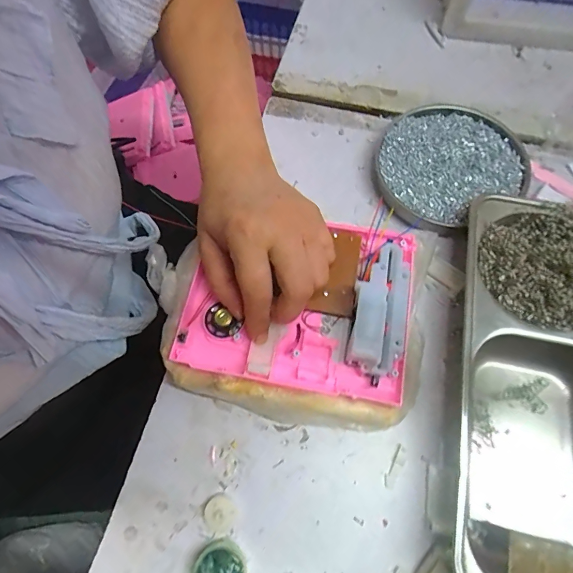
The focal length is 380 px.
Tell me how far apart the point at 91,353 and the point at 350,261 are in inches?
8.84

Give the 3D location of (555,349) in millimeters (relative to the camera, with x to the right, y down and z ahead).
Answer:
(195, 46, 279)

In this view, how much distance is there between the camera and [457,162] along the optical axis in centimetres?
35.6

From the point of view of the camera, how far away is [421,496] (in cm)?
27.0

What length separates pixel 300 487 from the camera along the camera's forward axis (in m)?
0.28

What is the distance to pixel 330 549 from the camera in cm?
26.0

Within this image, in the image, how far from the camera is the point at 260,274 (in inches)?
9.63

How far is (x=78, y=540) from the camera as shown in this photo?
0.79 metres

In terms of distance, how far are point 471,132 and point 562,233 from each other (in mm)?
131

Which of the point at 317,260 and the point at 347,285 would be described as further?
the point at 347,285

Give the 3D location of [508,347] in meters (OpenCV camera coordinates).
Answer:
(0.165, 0.045, 0.285)

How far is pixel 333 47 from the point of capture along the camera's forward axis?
1.472 feet

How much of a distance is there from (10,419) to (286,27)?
3.726 ft

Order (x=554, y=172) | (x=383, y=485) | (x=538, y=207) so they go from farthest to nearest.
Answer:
1. (x=554, y=172)
2. (x=538, y=207)
3. (x=383, y=485)

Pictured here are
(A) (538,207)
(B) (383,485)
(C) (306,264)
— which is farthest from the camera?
(A) (538,207)

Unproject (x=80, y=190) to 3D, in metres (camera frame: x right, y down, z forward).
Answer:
(-0.133, -0.062, 0.248)

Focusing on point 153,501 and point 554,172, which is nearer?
point 153,501

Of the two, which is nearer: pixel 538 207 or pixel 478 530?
pixel 478 530

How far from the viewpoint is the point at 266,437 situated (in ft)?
0.94

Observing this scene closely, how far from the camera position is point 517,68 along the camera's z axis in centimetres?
41.7

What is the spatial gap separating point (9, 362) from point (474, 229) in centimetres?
32.7

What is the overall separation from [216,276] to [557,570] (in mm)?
266

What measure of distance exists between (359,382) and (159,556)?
18.0cm
